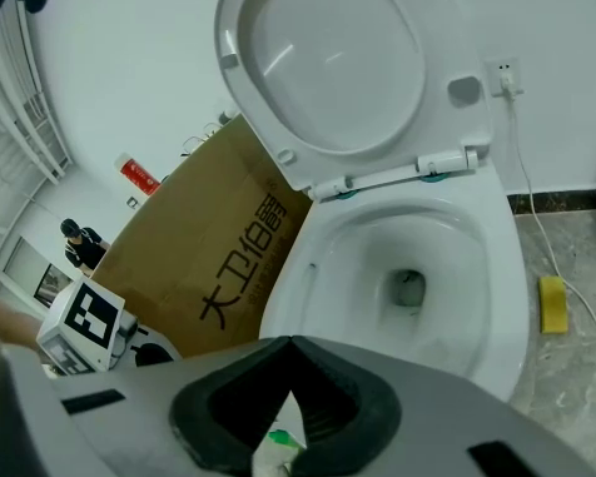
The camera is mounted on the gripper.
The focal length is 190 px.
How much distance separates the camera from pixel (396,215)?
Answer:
Around 33.0 centimeters
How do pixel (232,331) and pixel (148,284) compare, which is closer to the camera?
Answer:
Pixel (148,284)
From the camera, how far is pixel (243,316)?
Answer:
Around 39.8 centimeters
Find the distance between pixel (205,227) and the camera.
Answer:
Around 35.5 centimeters
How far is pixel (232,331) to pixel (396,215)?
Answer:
Around 41.2 centimeters
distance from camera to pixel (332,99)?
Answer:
Around 24.5 centimeters
